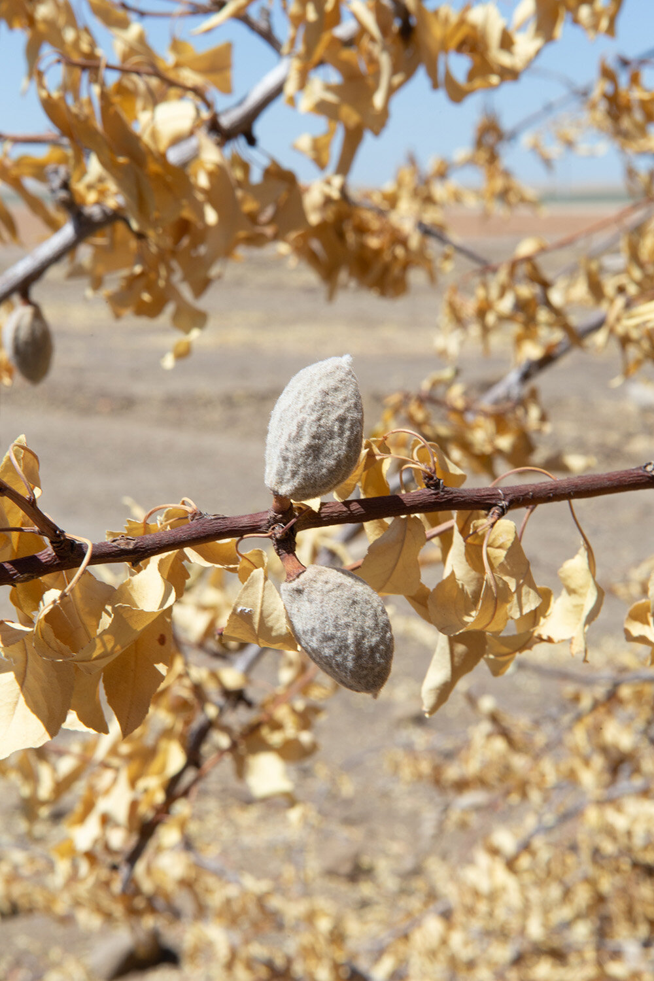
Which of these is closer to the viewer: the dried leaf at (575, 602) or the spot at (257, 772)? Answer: I'd say the dried leaf at (575, 602).
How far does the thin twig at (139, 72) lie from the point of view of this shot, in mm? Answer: Depth: 424 mm.
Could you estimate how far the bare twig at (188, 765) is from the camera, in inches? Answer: It's 21.2 in away.
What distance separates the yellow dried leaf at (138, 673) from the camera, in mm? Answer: 302 mm or so.
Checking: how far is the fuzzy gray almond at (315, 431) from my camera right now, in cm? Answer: Close to 28.2 cm.
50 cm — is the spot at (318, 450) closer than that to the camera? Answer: yes
